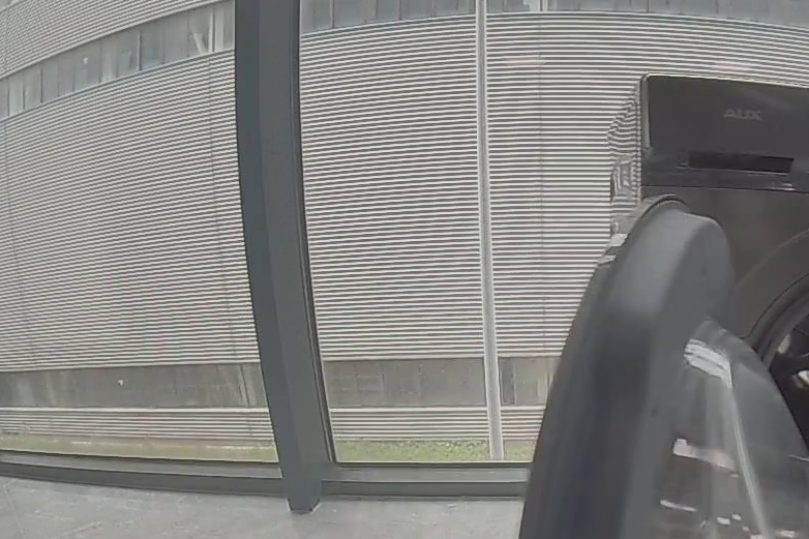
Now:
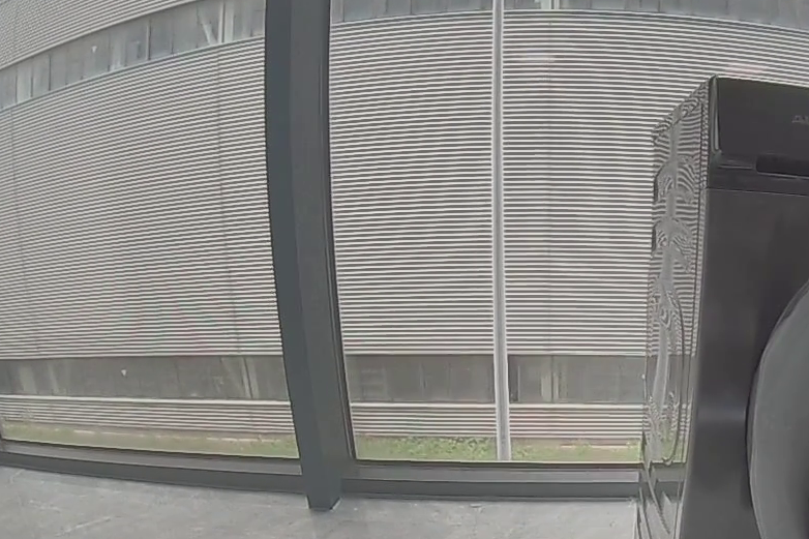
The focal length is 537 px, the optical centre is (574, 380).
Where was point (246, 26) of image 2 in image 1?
[219, 40]
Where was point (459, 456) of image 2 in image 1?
[437, 457]
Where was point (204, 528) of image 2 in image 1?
[188, 531]
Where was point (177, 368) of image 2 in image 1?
[161, 376]
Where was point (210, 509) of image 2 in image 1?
[195, 513]
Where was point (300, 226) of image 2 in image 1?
[273, 234]
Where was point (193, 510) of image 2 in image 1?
[179, 515]
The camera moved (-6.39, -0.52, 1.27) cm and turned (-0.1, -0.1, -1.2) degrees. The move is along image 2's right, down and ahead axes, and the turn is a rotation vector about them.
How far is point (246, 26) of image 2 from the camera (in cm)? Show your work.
Same point in image 1: (219, 40)
Lens distortion: too large to triangulate
Estimated depth ≈ 99.9 cm
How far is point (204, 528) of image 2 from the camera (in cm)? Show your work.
Same point in image 1: (188, 531)
Lens distortion: too large to triangulate
Estimated depth ≈ 111.7 cm
